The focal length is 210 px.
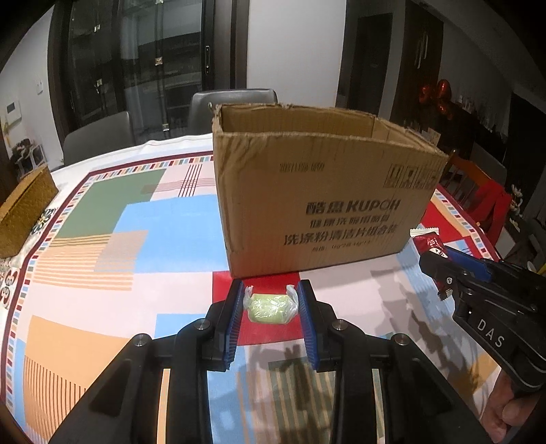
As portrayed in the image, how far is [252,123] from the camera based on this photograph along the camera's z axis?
237 millimetres

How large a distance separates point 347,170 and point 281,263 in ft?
0.37

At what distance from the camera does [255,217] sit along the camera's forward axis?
0.16 meters

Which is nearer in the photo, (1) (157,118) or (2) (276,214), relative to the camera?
(2) (276,214)

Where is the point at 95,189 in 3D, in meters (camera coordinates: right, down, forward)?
(-0.401, -0.098, 0.350)

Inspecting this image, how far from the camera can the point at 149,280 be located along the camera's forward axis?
0.21 m

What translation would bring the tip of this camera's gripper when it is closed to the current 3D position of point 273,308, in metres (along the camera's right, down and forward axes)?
(0.002, 0.008, -0.018)

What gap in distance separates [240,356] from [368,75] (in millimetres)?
3386

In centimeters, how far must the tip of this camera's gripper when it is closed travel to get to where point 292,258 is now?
7.9

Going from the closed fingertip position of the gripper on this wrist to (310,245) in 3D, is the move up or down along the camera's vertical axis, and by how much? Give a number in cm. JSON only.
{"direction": "up", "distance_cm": 2.3}

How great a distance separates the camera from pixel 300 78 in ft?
3.37

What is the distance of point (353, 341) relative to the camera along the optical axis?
6.4 cm

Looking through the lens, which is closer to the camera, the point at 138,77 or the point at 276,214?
the point at 276,214

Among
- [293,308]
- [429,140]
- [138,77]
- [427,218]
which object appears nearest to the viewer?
[293,308]

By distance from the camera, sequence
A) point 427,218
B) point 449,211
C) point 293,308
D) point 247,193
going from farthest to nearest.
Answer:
point 449,211, point 427,218, point 247,193, point 293,308

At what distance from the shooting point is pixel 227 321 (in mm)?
79

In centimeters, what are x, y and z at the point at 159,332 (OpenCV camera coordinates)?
(-10.9, 9.9, 16.8)

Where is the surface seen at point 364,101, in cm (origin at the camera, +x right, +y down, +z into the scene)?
(137.0, -189.1, 239.6)

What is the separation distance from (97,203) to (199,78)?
1.18 meters

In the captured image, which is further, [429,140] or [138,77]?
[429,140]

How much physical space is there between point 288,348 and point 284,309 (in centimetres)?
8.4

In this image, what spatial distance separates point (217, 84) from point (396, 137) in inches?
51.04

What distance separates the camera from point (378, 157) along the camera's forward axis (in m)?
0.14

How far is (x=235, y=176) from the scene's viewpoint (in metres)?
0.13

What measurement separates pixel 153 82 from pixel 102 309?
1.47m

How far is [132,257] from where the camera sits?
9.04 inches

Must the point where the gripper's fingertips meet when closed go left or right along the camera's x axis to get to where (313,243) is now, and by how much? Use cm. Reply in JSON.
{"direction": "right", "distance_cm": 4.0}
